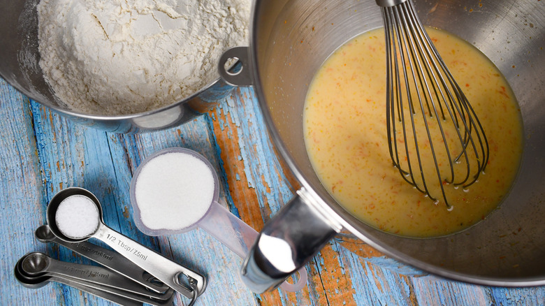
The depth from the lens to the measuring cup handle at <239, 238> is 331 mm.
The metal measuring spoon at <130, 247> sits 327 mm from the camera.
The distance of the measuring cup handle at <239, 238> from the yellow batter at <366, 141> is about 100 mm.
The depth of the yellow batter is 331 mm.
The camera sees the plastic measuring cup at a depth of 329 mm.
